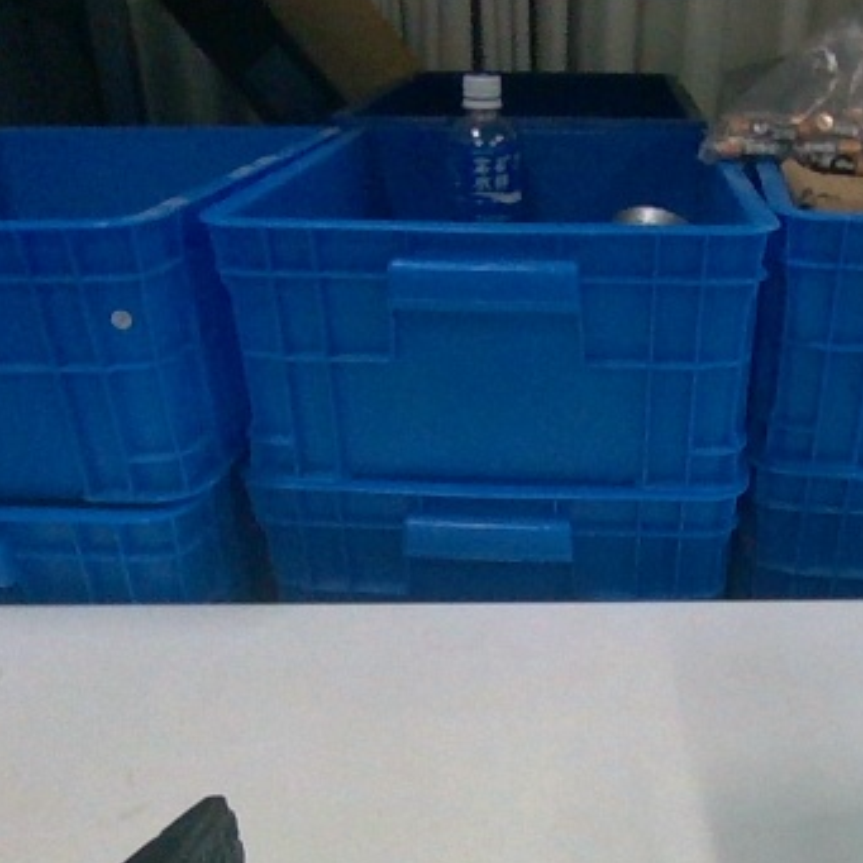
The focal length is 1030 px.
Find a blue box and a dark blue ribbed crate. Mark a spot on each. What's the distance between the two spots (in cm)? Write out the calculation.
Blue box: pixel (558, 350), depth ≈ 58.1 cm
Dark blue ribbed crate: pixel (342, 540), depth ≈ 65.1 cm
Difference across the image ≈ 17.4 cm
Depth difference = 65.1 - 58.1 = 7.0 cm
Straight-line distance = √(difference across the image² + depth difference²) = √(17.4² + 7.0²) = 18.8 cm
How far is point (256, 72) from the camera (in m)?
1.297
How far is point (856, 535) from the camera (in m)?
0.677
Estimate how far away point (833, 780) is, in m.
0.474
